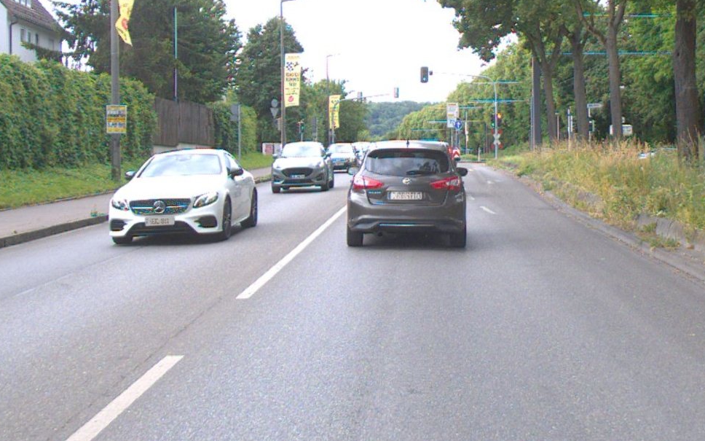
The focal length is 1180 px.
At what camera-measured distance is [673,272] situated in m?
13.9

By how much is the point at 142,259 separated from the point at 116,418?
10025 mm

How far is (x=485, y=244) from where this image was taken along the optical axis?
705 inches

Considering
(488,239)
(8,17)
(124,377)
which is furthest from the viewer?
(8,17)

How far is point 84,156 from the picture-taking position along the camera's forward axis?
39.4 m

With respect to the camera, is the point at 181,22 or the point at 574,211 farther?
the point at 181,22

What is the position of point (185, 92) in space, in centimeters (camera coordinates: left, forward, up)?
(840, 5996, 618)

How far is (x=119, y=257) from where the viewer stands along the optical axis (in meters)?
17.2

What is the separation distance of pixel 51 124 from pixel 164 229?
18261 millimetres

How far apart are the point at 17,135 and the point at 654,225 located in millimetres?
20701

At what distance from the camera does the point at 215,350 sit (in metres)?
8.93

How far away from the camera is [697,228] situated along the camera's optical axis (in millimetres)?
15648

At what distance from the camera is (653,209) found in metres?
19.1

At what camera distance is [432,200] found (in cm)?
1654

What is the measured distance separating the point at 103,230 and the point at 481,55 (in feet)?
101

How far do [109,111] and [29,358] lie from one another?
29.1 m

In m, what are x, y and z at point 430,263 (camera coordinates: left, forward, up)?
(-1.00, 14.96, -0.52)

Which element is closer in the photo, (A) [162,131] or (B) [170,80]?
(A) [162,131]

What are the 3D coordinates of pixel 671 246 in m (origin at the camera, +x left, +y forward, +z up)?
(-4.43, 16.10, -0.35)

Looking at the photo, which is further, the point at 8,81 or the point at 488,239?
the point at 8,81

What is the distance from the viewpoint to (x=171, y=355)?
8.68 metres

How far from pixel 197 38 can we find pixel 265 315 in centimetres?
6445

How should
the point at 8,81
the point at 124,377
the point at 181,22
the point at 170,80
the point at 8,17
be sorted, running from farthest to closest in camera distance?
the point at 181,22 > the point at 8,17 > the point at 170,80 > the point at 8,81 > the point at 124,377
